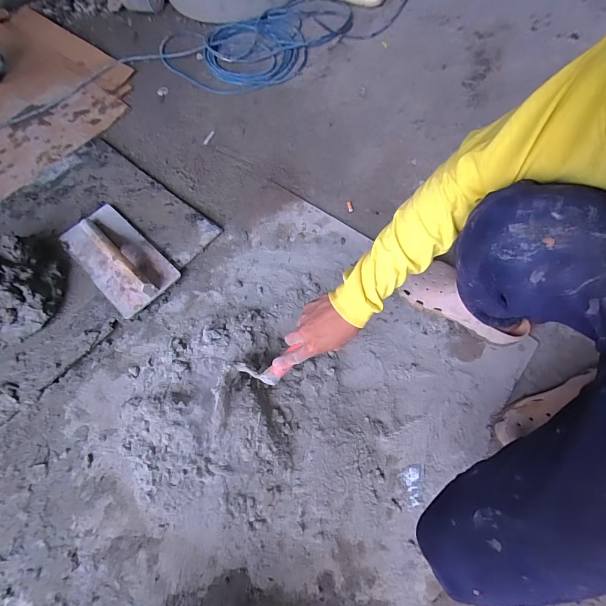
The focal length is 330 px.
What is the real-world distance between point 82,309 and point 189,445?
0.41 meters

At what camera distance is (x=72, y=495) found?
59.3cm

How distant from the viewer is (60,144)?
37.80 inches

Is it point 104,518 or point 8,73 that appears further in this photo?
point 8,73

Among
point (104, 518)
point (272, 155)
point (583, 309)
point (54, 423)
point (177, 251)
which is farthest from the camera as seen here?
point (272, 155)

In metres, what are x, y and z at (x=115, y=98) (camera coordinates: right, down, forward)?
(-0.573, -0.625, 1.019)

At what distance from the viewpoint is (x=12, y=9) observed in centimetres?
114.3

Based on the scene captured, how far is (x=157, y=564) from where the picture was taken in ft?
1.79

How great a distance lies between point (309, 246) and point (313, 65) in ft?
2.17

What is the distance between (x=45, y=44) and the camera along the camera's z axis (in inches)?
42.94

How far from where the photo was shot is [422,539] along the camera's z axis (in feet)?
1.32

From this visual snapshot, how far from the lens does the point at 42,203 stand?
2.828 feet

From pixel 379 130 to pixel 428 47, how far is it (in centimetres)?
40.5

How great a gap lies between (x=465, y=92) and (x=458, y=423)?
0.97m

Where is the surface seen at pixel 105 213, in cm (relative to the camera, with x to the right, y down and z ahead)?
(-48.7, -22.0, 82.4)

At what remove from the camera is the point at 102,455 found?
62.0cm

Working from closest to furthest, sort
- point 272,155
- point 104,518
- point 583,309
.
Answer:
point 583,309 → point 104,518 → point 272,155

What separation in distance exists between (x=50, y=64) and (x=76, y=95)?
17.7cm

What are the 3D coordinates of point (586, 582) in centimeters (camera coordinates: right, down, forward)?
(29.0, 28.7, 34.1)

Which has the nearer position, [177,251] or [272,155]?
[177,251]

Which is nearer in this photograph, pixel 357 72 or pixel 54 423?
pixel 54 423

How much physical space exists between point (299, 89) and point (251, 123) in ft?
0.64

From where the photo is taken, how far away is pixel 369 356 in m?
0.67
